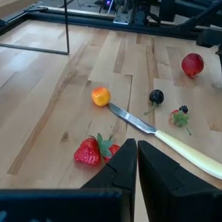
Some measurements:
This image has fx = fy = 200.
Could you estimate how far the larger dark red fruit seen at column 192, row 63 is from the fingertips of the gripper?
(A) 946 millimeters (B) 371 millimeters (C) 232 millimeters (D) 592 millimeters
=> (B)
